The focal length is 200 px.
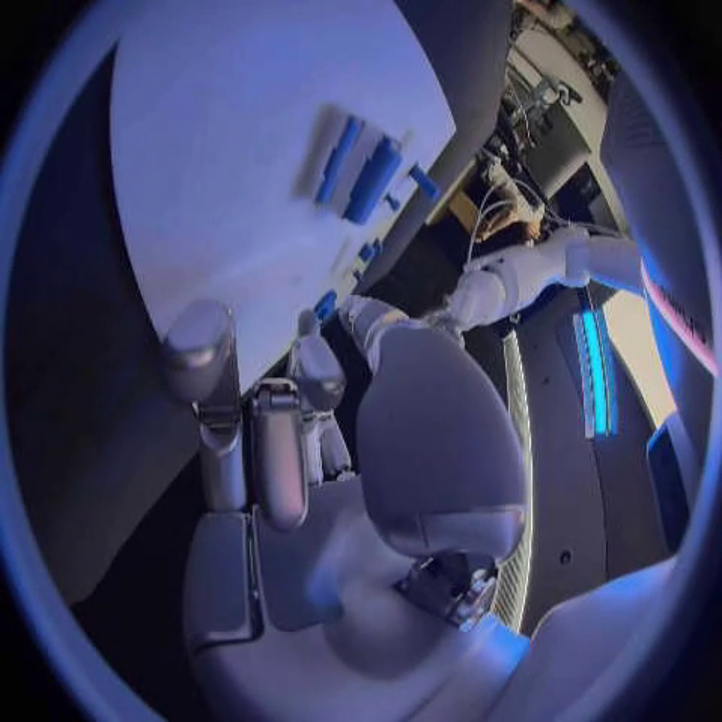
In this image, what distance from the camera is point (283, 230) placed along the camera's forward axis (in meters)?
0.134

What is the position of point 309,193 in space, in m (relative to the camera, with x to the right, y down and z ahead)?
(-0.033, -0.096, 0.124)

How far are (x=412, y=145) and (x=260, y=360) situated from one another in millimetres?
300

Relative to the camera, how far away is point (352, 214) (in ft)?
0.492

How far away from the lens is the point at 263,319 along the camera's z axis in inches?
7.99

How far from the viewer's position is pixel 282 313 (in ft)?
0.768

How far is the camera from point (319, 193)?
117 millimetres

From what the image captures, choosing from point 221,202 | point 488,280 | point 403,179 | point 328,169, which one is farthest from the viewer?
point 488,280

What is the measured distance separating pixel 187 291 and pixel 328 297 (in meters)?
0.257

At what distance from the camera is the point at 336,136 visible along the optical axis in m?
0.099

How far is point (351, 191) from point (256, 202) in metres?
0.075

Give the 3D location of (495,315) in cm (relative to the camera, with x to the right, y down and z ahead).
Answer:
(26.9, -7.0, 33.0)

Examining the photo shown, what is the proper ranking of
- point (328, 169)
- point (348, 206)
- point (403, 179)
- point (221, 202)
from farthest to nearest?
point (403, 179)
point (348, 206)
point (328, 169)
point (221, 202)

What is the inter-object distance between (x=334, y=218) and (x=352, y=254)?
11.9 cm

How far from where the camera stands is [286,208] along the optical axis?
0.390 ft

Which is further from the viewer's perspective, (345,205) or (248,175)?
(345,205)

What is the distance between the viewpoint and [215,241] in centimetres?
9.0

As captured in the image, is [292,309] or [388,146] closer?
[388,146]

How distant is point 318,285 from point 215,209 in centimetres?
19.6

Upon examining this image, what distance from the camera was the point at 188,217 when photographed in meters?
0.067

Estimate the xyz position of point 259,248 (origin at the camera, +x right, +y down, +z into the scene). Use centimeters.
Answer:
(-6.8, -6.3, 12.5)

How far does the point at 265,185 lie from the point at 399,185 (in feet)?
0.648

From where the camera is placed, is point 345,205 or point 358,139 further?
point 345,205
